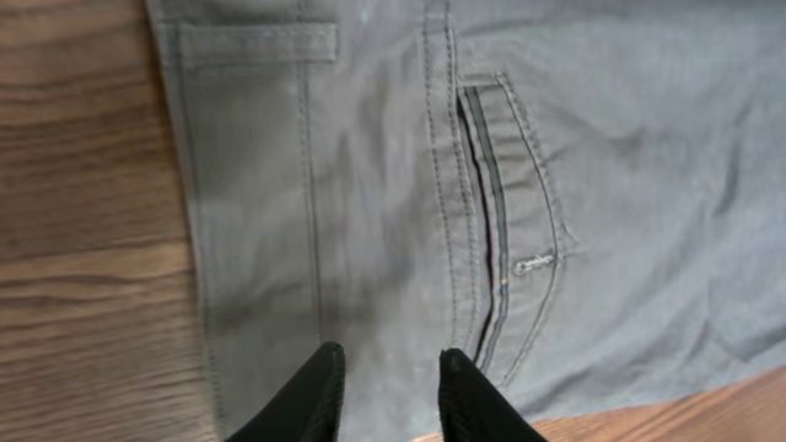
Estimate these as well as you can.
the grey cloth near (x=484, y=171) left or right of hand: Right.
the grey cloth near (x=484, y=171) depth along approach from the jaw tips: 9 centimeters.
